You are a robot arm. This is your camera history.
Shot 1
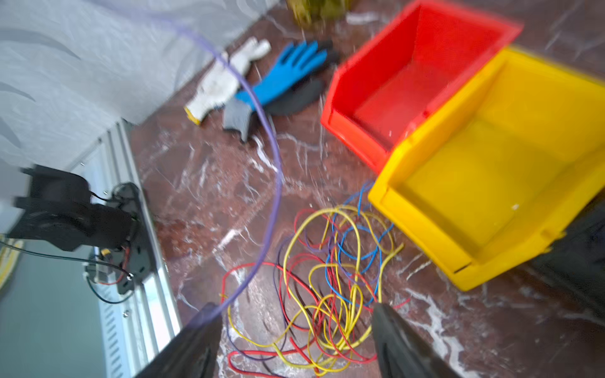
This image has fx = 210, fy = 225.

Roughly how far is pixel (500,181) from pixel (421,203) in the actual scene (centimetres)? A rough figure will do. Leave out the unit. 8
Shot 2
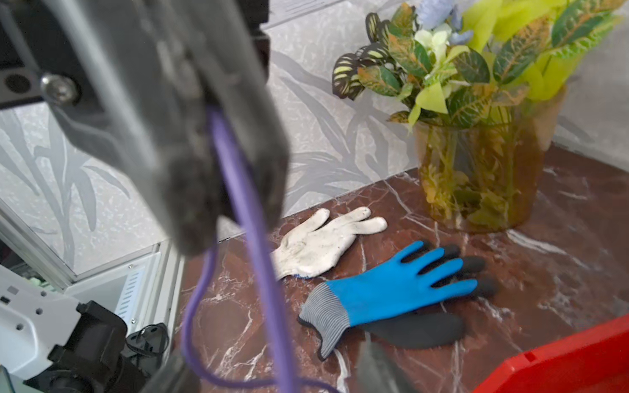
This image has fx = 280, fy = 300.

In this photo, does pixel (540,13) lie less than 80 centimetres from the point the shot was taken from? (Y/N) Y
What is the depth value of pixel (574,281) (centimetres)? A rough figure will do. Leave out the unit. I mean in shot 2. 37
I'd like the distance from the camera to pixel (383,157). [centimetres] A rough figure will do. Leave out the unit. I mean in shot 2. 65
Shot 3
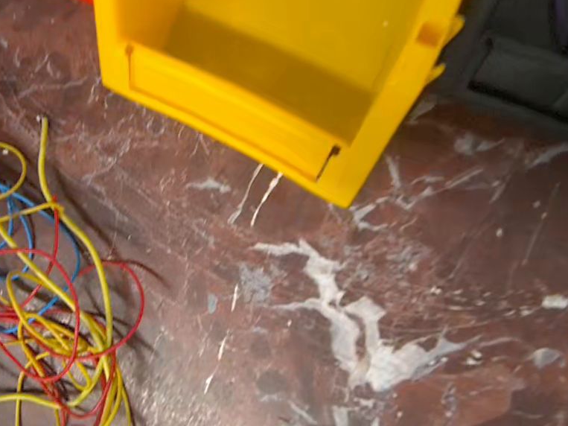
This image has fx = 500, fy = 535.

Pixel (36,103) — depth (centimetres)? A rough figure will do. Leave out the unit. 25
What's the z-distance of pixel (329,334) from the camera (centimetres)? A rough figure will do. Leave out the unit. 24
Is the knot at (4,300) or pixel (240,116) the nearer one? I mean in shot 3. pixel (240,116)
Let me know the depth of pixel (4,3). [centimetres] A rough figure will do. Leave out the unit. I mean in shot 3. 25
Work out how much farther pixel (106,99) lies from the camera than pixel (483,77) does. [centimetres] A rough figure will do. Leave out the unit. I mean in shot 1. 31
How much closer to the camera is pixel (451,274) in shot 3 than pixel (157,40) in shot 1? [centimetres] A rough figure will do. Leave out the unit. 25
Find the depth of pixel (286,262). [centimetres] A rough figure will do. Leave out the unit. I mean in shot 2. 47
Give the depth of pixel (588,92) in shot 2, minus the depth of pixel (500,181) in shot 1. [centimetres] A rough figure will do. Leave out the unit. 28
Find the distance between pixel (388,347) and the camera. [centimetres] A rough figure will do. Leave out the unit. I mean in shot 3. 24
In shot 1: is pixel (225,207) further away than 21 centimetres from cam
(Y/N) Y
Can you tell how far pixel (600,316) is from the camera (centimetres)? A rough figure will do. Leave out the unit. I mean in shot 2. 34
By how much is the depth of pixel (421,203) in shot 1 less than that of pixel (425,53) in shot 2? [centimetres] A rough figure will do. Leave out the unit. 10
